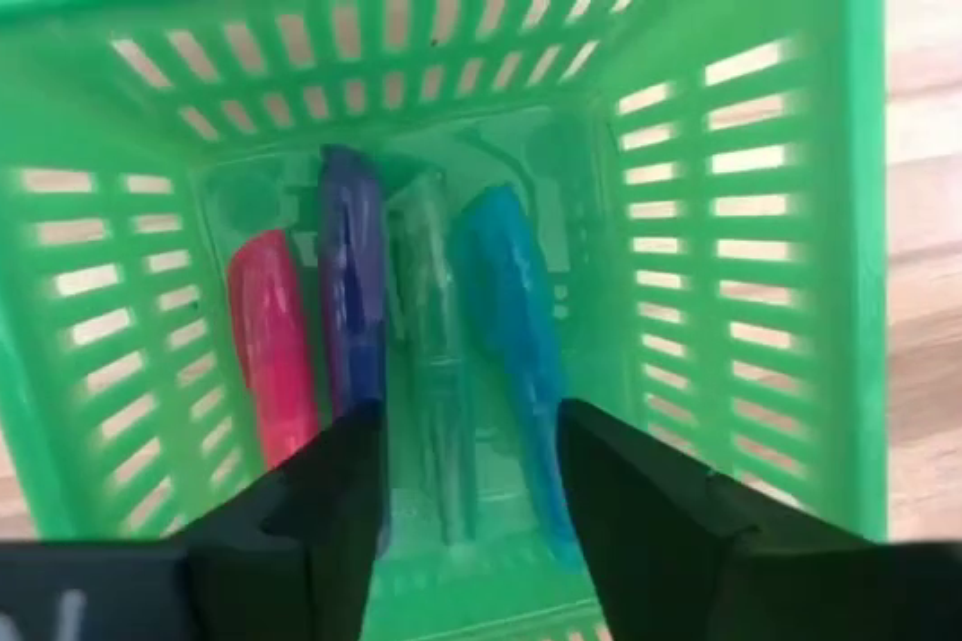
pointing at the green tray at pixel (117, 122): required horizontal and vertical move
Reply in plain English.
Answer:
0.06 m left and 0.05 m up should do it.
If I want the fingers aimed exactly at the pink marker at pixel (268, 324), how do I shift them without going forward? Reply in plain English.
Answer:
Correction is 0.04 m left and 0.02 m up.
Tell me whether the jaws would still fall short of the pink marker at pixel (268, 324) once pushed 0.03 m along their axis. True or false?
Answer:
false
